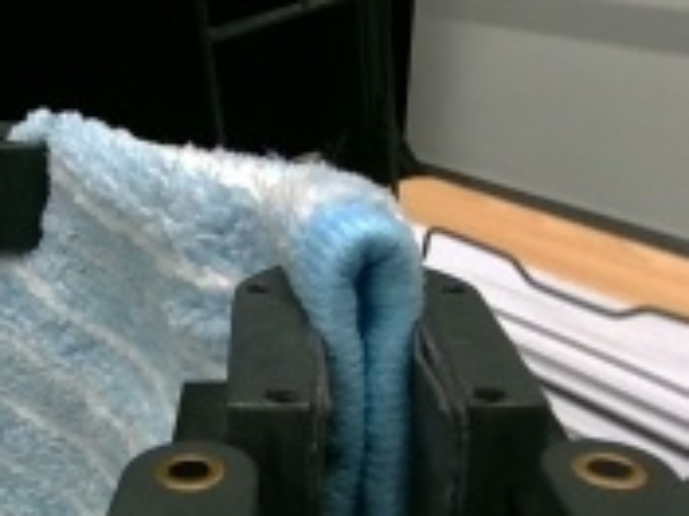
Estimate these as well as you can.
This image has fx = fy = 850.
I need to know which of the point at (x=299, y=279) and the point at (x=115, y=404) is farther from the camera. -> My answer is the point at (x=115, y=404).
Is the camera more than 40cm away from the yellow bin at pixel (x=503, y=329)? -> I don't see a yellow bin.
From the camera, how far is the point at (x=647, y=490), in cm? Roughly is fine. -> Estimated at 7cm.
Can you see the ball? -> no
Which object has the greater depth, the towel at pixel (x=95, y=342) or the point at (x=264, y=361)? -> It would be the towel at pixel (x=95, y=342).
